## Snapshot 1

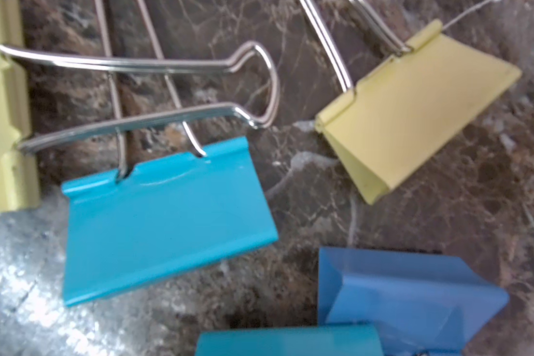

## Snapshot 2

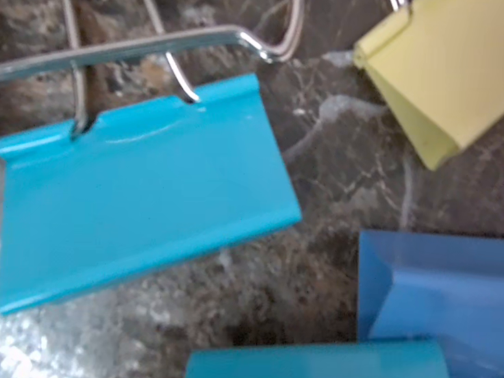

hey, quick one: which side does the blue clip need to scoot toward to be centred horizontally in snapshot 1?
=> right
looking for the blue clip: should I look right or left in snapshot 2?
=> left
